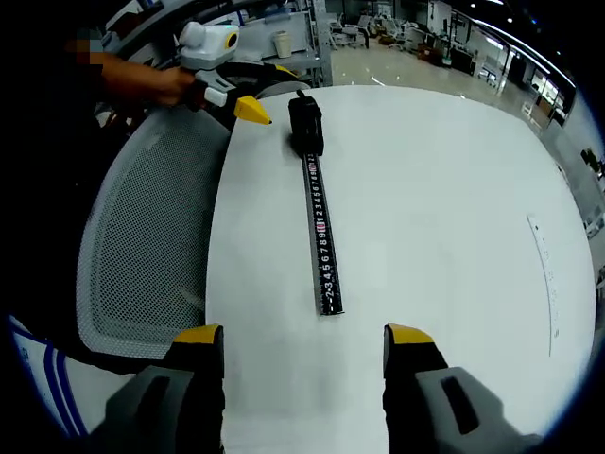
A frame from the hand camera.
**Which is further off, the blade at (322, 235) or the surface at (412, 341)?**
Farther: the blade at (322, 235)

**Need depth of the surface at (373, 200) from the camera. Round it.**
26 cm.

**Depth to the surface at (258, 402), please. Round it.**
It's roughly 17 cm from the lens.

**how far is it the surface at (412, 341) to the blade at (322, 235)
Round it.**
approx 17 cm

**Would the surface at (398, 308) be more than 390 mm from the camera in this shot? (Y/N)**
N.

